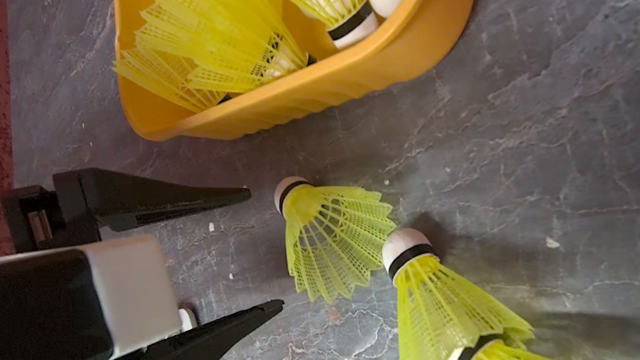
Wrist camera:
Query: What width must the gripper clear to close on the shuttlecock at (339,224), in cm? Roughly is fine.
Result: 7 cm, roughly.
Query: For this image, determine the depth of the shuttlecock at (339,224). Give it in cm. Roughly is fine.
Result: About 24 cm from the camera.
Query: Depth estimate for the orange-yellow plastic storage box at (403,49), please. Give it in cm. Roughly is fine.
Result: Roughly 18 cm from the viewpoint.
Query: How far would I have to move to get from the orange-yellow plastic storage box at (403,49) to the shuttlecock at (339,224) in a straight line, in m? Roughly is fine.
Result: roughly 0.10 m
